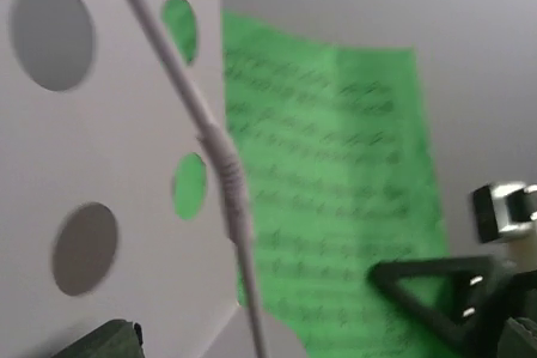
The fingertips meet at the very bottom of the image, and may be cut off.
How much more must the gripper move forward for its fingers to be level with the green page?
Roughly 0.25 metres
